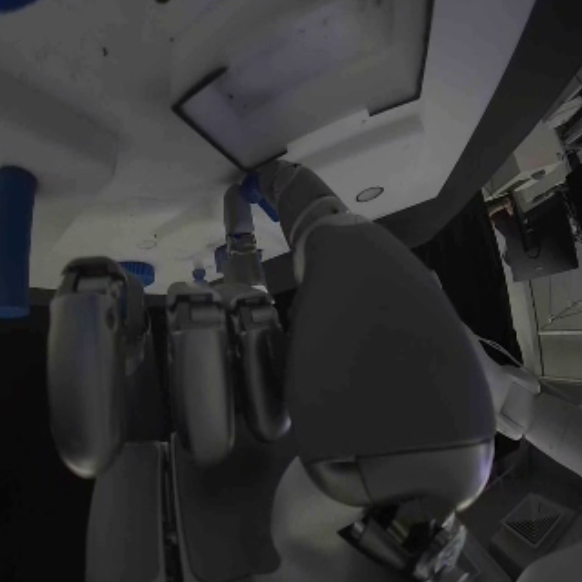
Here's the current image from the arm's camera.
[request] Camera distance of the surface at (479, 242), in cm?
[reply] 108.3 cm
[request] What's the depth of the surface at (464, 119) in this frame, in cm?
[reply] 10.6 cm
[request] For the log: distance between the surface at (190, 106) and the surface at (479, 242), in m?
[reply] 1.481 m
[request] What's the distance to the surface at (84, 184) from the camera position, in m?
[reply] 0.070 m
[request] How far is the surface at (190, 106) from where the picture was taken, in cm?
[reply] 5.2 cm
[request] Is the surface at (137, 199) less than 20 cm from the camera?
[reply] yes
